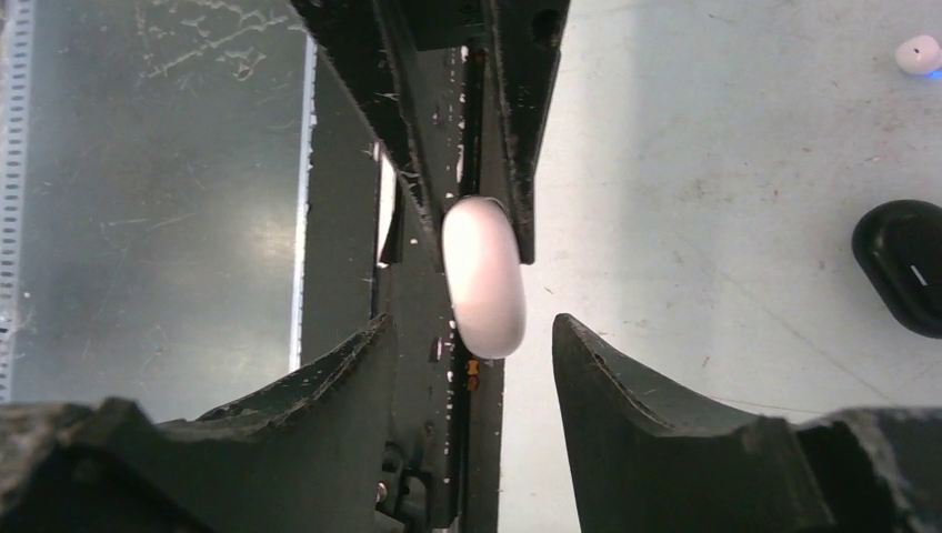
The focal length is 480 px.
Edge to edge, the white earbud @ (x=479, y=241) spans 2.3 centimeters.
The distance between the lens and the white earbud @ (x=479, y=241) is 13.9 centimeters.
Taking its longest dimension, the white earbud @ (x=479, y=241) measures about 5.0 centimeters.
